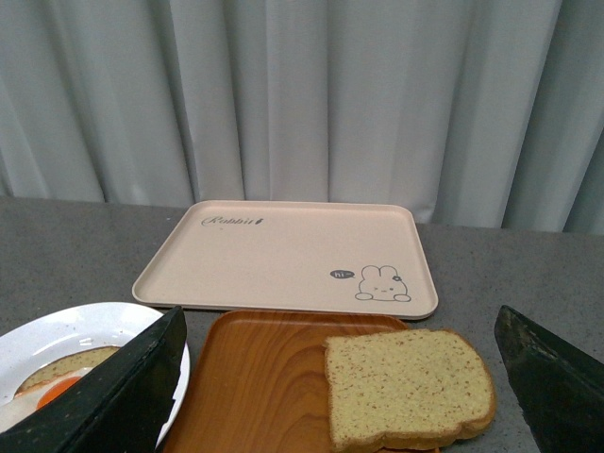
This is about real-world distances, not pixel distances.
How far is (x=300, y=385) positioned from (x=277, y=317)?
92 mm

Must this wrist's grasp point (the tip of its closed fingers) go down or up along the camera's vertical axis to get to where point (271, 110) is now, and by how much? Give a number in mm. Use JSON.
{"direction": "up", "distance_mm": 202}

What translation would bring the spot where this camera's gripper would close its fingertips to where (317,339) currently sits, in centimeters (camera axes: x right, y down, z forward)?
(0.8, 9.7, 31.3)

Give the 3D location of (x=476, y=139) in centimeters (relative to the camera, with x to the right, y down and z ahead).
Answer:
(26.3, -13.9, 56.7)

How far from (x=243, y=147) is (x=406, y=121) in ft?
0.867

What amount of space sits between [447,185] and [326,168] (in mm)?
206

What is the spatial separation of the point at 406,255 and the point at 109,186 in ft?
1.823

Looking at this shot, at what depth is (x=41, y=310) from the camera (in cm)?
46.4

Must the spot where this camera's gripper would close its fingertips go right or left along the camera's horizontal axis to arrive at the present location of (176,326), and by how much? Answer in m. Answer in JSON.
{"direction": "left", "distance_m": 0.040}

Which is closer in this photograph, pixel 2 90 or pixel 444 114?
pixel 444 114

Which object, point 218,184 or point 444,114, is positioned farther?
point 218,184

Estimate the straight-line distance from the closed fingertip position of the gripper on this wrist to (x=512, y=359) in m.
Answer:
0.045

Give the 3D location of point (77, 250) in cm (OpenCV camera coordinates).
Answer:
(-34.5, 3.1, 57.2)

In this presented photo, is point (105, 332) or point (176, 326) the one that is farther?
point (105, 332)

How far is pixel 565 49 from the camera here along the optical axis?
49.7cm

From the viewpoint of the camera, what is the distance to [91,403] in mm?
67

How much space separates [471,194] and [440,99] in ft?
0.557

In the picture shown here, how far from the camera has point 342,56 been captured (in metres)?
0.532

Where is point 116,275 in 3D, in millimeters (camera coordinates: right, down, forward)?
(-259, 62, 519)

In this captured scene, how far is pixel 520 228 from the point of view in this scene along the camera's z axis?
63.6 cm

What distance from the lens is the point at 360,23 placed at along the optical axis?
0.506m

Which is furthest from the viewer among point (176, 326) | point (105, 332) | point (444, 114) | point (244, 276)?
point (444, 114)

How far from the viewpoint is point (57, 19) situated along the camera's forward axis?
1.867ft

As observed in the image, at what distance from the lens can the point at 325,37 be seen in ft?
1.682

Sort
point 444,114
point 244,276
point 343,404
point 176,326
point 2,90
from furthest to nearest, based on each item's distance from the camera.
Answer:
point 2,90
point 444,114
point 244,276
point 343,404
point 176,326

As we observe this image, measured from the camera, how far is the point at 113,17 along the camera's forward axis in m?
0.527

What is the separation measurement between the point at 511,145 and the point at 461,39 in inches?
6.65
